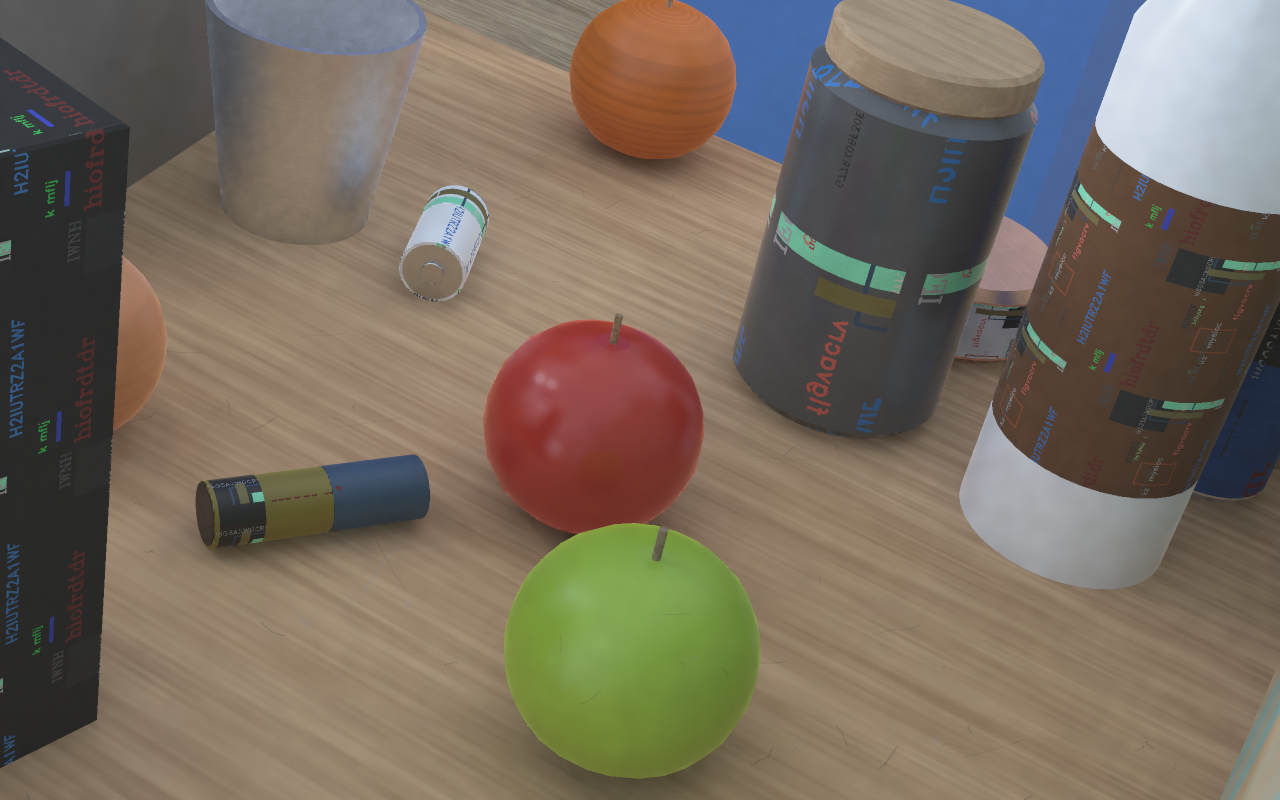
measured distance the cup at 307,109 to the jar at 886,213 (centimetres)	22
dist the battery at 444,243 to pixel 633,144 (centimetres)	16
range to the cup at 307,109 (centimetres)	69
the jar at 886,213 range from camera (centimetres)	64
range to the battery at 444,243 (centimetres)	70
